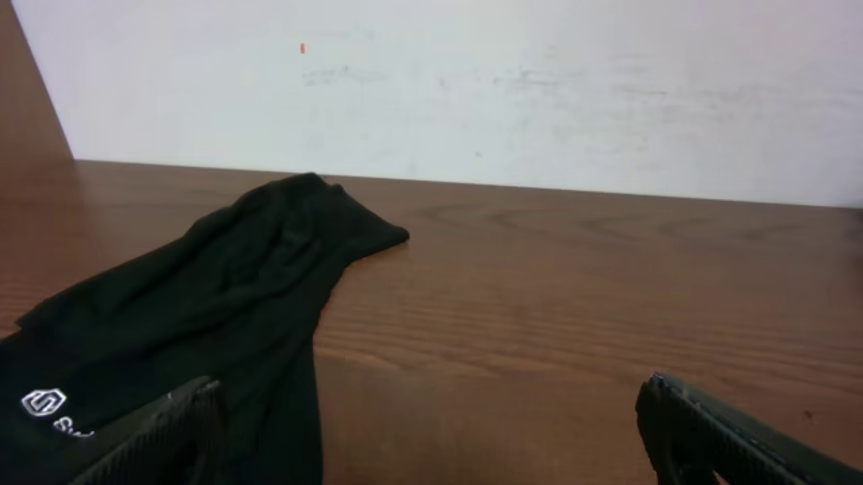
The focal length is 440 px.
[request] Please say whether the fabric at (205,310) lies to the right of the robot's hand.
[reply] nope
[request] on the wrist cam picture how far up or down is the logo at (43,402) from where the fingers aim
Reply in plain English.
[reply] In the eye-in-hand camera, the up/down gap between the gripper's aim and the logo at (43,402) is 11.3 centimetres down.
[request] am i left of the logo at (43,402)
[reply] nope
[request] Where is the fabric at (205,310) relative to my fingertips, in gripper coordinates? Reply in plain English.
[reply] In the gripper frame, the offset from the fingertips to the fabric at (205,310) is 17.2 centimetres left, 11.7 centimetres down and 20.0 centimetres forward.
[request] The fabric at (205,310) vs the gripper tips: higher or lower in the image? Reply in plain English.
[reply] In the image, the fabric at (205,310) appears higher than the gripper tips.
